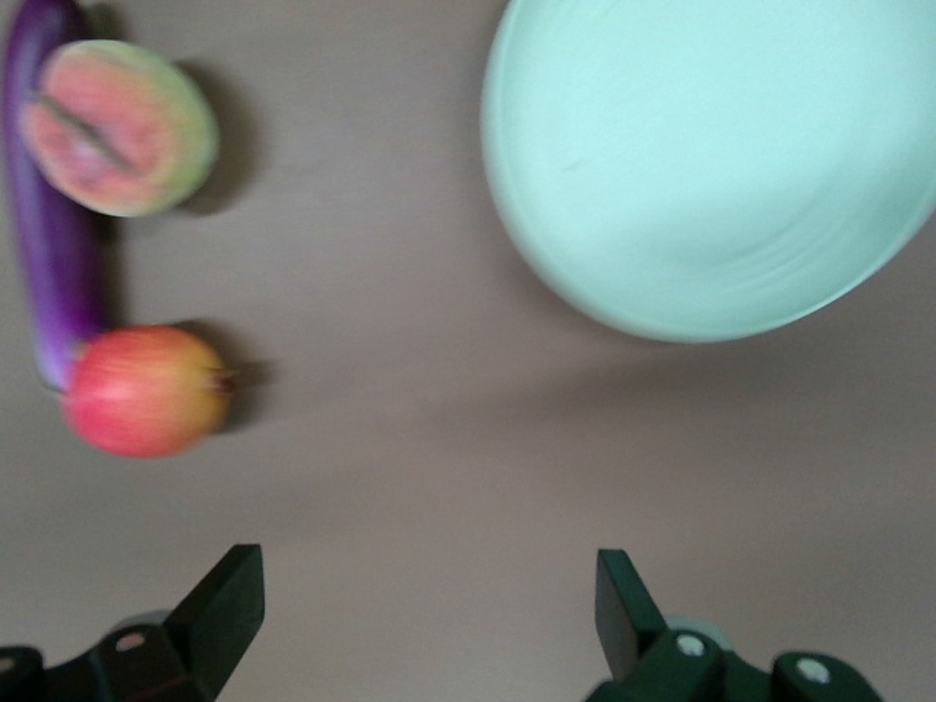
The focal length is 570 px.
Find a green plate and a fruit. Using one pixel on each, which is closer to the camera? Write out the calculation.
Green plate: at (707, 164), depth ≈ 30.1 cm
Fruit: at (119, 127), depth ≈ 26.1 cm
Compare the depths: 26.1 < 30.1
Closer to the camera: fruit
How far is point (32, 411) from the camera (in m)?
0.382
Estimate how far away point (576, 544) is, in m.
0.372
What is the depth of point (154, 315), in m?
0.358
